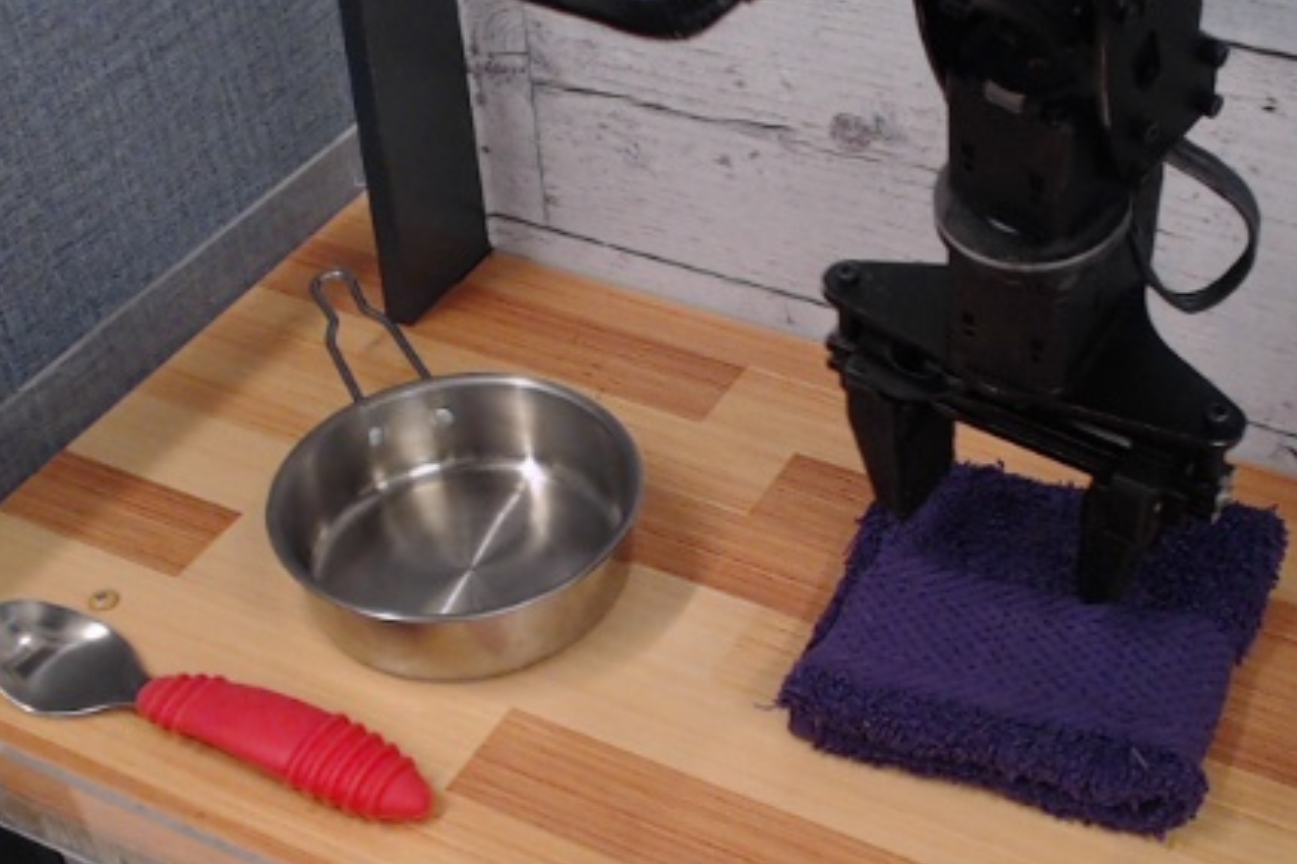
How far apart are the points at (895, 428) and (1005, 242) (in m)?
0.078
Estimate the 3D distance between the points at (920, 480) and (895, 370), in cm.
4.3
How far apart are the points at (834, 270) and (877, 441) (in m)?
0.043
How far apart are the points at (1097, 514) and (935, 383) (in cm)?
4.9
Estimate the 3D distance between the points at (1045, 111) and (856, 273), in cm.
9.6
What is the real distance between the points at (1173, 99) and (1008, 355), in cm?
6.9
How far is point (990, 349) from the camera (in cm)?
40.2
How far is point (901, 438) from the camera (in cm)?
44.3
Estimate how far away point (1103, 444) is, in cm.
41.9
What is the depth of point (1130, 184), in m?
0.355
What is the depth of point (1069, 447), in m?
0.423
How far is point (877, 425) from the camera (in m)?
0.442
